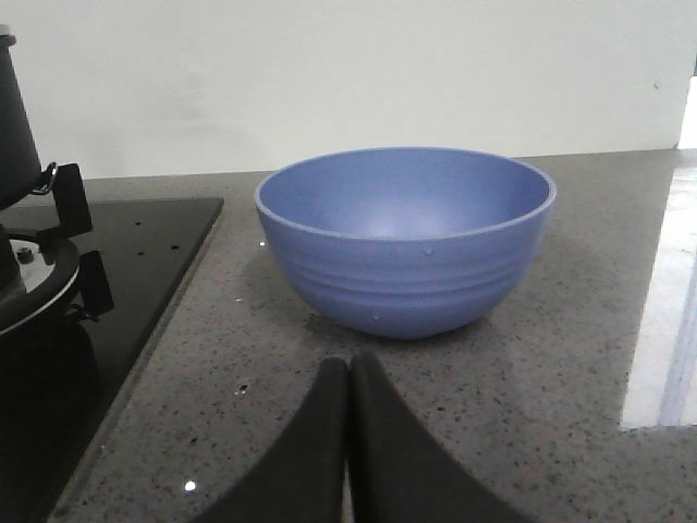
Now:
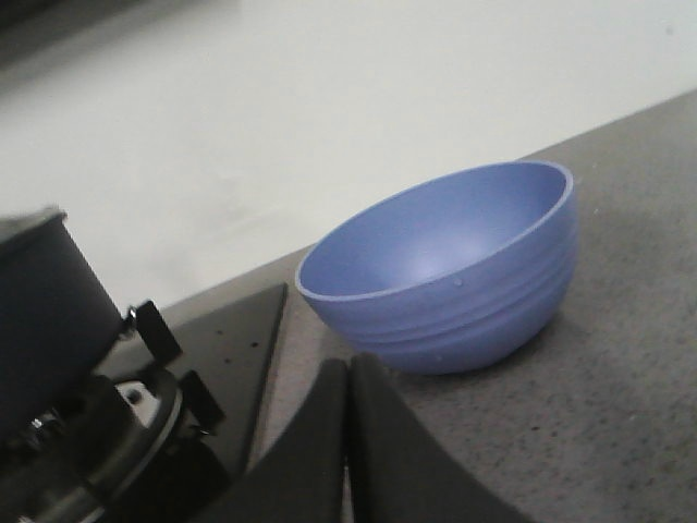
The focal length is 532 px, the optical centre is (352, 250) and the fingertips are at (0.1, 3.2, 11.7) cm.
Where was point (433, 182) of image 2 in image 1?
[419, 149]
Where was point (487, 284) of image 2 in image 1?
[451, 262]
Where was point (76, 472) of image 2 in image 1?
out of view
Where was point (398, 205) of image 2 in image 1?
[375, 159]
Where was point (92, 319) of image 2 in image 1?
[10, 157]
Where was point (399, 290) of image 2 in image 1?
[368, 239]
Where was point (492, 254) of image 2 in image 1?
[466, 235]
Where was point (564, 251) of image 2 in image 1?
[526, 256]
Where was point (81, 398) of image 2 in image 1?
out of view
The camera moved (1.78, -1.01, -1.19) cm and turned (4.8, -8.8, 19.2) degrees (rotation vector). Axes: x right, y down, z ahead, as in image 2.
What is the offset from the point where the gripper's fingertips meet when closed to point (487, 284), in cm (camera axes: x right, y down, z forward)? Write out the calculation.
Match in image 1: (451, 262)
Lens distortion: small
With the camera's turn undone = (451, 262) rotated by (-4.8, 8.8, -19.2) degrees = (544, 259)
Shift in x = 544 - 487 = 57 px
Pixels from centre = 544 - 352 = 192 px
Depth = (focal length * move right - pixels from centre * move ahead) / shift = (532 * 1.78 - 192 * (-1.19)) / 57 = (946.96 - (-228.48)) / 57 = 1175.44 / 57 = 20.6 cm
Right of the camera = (x - centre x) * depth / focal length = (487 - 352) * 20.6 / 532 = 5.2 cm
Down from the camera = (y - centre y) * depth / focal length = (284 - 250) * 20.6 / 532 = 1.3 cm
From the fingertips = (right, down, depth) - fingertips = (5.2, 1.3, 20.6) - (0.1, 3.2, 11.7) = (5.1, -1.9, 8.9) cm
Between the fingers? no
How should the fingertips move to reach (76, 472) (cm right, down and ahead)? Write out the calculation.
Match in image 1: out of view, so can't triangulate
Depth: about 30.5 cm
Right of the camera: about -15.6 cm
Down from the camera: about 12.6 cm
From the fingertips = (right, down, depth) - fingertips = (-15.6, 12.6, 30.5) - (0.1, 3.2, 11.7) = (-15.7, 9.4, 18.8) cm
Between the fingers? no
